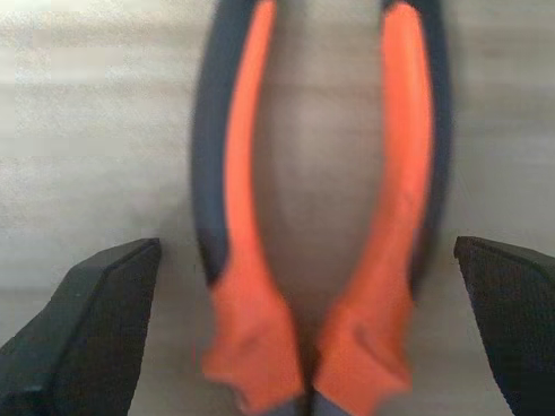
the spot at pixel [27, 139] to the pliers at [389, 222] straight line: 7.9 centimetres
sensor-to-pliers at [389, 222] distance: 9.0 centimetres
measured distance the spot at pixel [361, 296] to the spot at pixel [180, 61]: 6.3 centimetres
